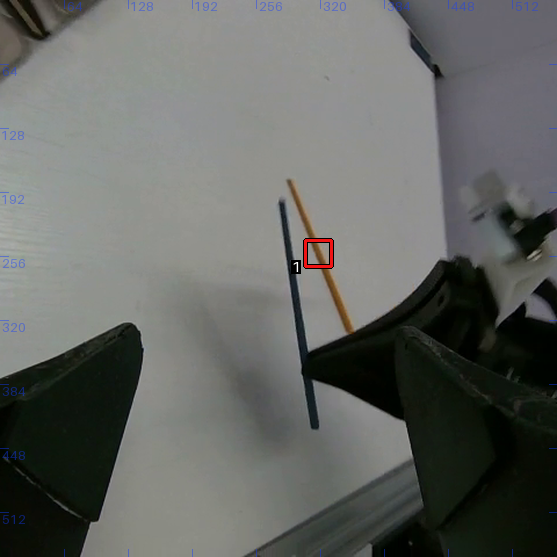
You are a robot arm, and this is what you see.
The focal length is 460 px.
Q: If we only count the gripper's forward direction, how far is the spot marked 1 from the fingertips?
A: 25.4 cm from the fingertips.
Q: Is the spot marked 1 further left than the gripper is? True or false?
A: false
